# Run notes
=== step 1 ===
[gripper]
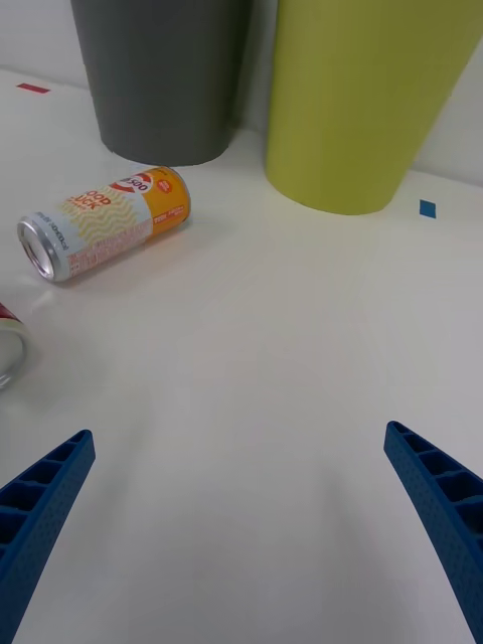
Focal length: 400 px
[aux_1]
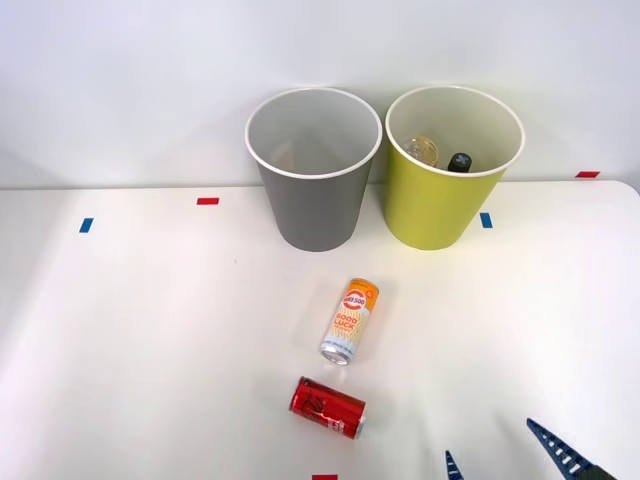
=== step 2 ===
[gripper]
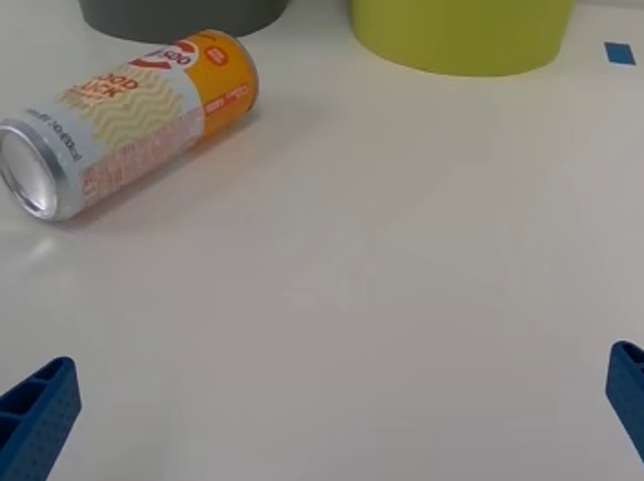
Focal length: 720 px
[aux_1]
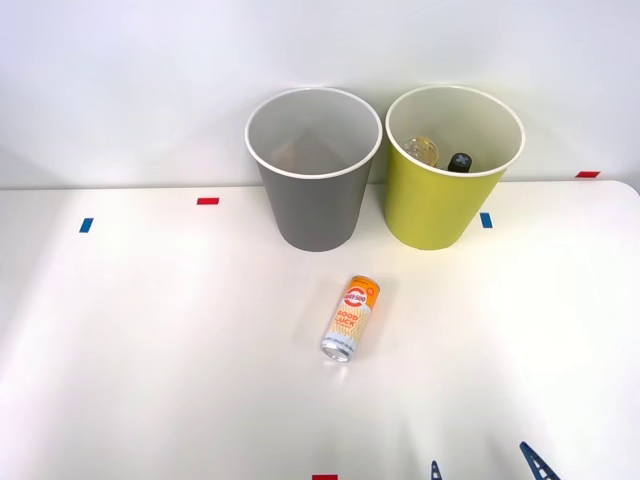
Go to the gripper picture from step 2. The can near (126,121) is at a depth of 0.33 m.
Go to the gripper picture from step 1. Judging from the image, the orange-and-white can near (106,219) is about 0.14 m long.
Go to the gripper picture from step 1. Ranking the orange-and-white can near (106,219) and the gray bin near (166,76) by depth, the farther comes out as the gray bin.
